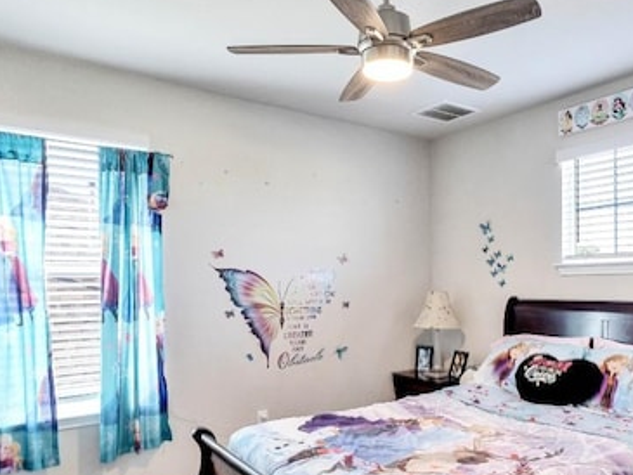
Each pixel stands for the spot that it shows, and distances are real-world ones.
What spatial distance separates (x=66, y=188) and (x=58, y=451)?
1470mm

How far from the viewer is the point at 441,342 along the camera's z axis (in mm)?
4446

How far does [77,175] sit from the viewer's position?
133 inches

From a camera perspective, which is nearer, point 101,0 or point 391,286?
point 101,0

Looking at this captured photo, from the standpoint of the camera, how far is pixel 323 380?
158 inches

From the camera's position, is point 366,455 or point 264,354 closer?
point 366,455

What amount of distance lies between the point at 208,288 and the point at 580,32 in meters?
2.65

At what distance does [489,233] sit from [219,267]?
203cm

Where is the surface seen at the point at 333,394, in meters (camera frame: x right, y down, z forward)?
(0.14, 1.22, 4.06)

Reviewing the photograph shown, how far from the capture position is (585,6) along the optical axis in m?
2.40

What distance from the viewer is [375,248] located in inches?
172

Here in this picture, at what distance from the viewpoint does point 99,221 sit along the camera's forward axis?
11.0ft

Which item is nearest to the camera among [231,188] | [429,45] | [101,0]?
[429,45]

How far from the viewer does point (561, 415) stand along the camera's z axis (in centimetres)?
251

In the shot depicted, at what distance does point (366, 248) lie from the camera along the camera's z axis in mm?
4322

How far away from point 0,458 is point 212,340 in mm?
1239

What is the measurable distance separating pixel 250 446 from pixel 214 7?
6.58ft

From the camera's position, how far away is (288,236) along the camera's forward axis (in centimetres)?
397

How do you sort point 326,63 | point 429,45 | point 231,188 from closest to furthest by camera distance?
point 429,45
point 326,63
point 231,188

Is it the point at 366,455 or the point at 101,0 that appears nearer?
the point at 366,455

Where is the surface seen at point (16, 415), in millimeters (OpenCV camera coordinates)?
(-1555, 954, 3044)

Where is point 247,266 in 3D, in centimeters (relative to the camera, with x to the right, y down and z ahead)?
(-45, 21, 379)

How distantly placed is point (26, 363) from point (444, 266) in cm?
302
